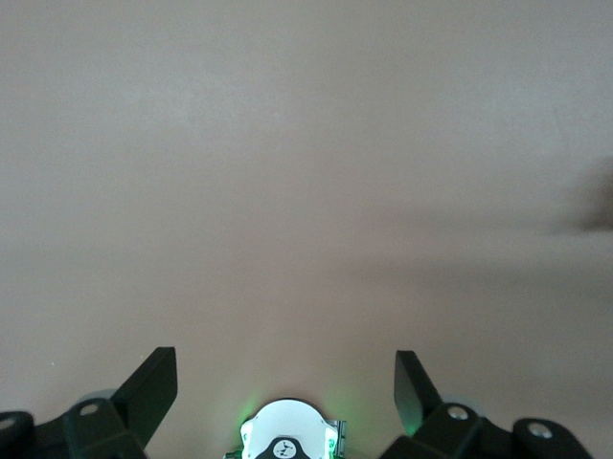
Report the depth value at the surface at (272,327).
(a) 44 centimetres (b) 66 centimetres
b
The surface at (531,339) closer than 100 centimetres to the lens?
(a) No (b) Yes
b
Guess how far the surface at (583,291) is from the lens.
(a) 33 centimetres (b) 61 centimetres
b
